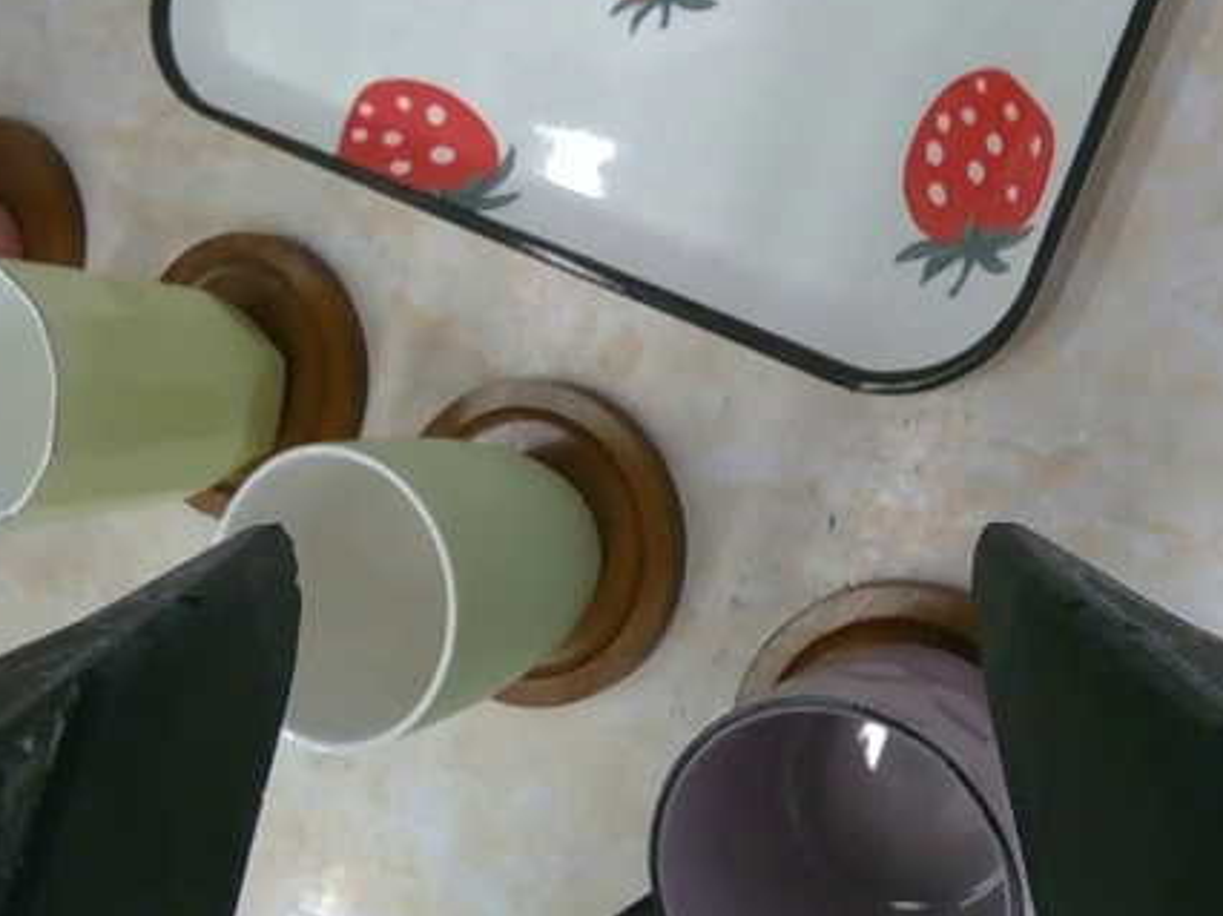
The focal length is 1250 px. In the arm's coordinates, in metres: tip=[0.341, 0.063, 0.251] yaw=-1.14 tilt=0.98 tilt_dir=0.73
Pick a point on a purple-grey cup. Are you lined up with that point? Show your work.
Purple-grey cup: at (842, 877)
Going straight down, the gripper lands at: (970, 486)
Offset right in the image: about -0.036 m
Offset up in the image: about -0.115 m
Image right, in the arm's axes = (cos(yaw), sin(yaw)) = (cos(-1.14), sin(-1.14)) = (0.418, -0.909)
Image up, in the arm's axes = (-sin(yaw), cos(yaw)) = (0.909, 0.418)
Move = offset right * image right + offset up * image up = -0.036 * (0.418, -0.909) + (-0.115) * (0.909, 0.418) = (-0.120, -0.015) m
Target = tip + move = (0.341, 0.063) + (-0.120, -0.015) = (0.221, 0.048) m
Distance to move = sqrt((-0.120)^2 + (-0.015)^2) = 0.121 m
Lined up (within 0.02 m)? 0.121 >= 0.02, so no
